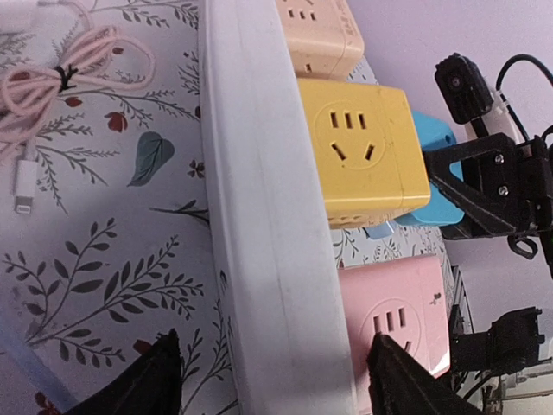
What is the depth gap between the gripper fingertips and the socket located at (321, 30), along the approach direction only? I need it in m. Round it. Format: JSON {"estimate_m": 0.10}
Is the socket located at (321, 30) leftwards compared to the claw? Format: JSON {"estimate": false}
